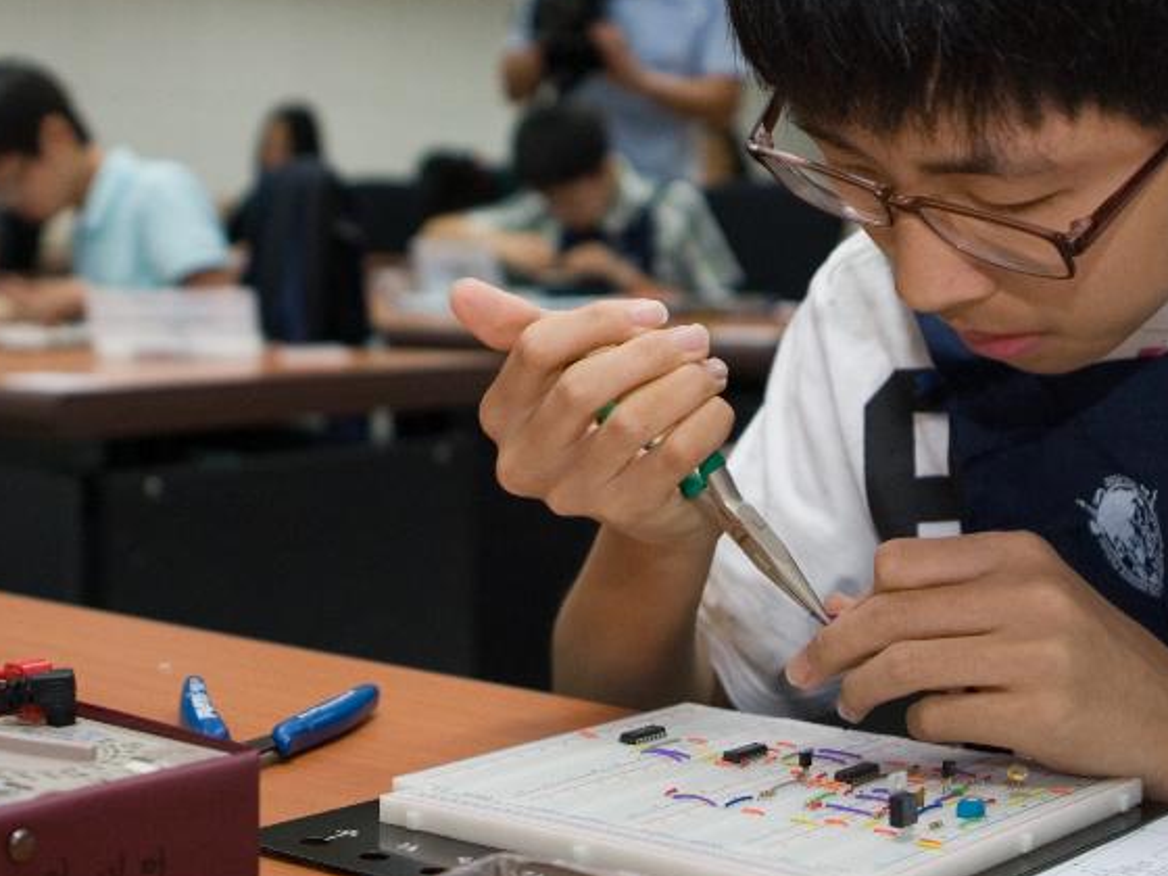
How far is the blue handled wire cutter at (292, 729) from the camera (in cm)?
86.9
